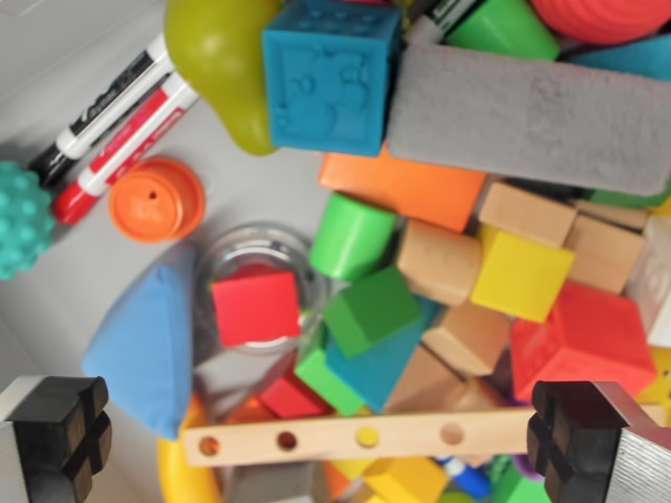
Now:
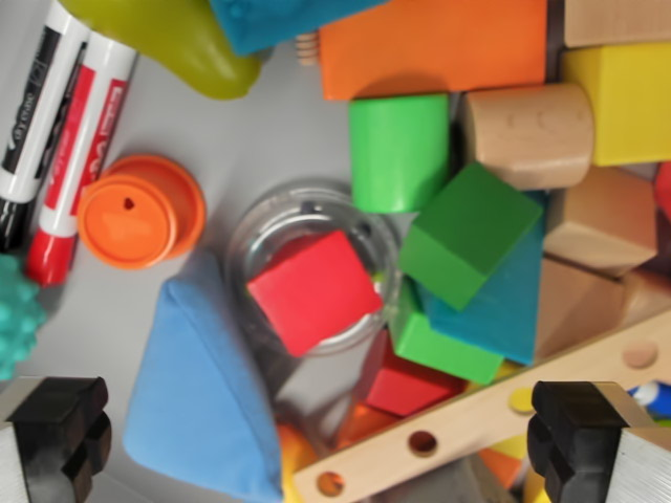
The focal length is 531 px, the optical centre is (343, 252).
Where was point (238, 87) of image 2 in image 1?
[262, 151]
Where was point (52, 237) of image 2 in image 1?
[83, 191]
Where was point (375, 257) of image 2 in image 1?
[309, 298]
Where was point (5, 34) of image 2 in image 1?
[114, 41]
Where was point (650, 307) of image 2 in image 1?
[475, 406]
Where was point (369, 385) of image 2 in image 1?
[266, 386]
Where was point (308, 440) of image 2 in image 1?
[205, 409]
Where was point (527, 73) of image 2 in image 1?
[452, 223]
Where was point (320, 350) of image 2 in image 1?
[242, 348]
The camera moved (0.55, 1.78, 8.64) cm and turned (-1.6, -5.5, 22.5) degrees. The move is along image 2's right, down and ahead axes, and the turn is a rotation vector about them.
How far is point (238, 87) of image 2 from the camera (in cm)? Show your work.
Same point in image 1: (262, 151)
Lens distortion: small
With the camera's turn undone = (262, 151) rotated by (1.6, 5.5, -22.5) degrees = (277, 166)
Parallax in y = 166 - 87 = 79 px
Pixels from centre = 166 - 252 = -86 px
Depth = (focal length * move down - pixels from centre * move ahead) / parallax = (531 * 1.78 - (-86) * 8.64) / 79 = (945.18 - (-743.04)) / 79 = 1688.22 / 79 = 21.4 cm
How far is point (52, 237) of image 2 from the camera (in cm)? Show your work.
Same point in image 1: (83, 191)
Lens distortion: small
With the camera's turn undone = (83, 191) rotated by (1.6, 5.5, -22.5) degrees = (136, 270)
Parallax in x = 136 - 52 = 84 px
Pixels from centre = 136 - 343 = -207 px
Depth = (focal length * move right - pixels from centre * move ahead) / parallax = (531 * 0.55 - (-207) * 8.64) / 84 = (292.05 - (-1788.48)) / 84 = 2080.53 / 84 = 24.8 cm
